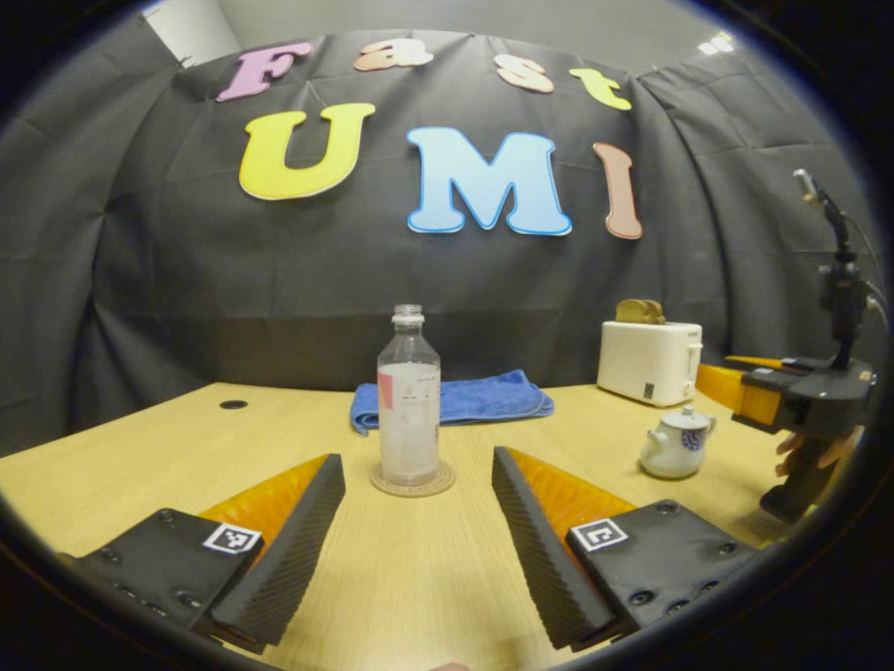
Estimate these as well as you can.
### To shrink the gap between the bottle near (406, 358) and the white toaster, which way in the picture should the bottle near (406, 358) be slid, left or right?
right

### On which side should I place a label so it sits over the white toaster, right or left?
right

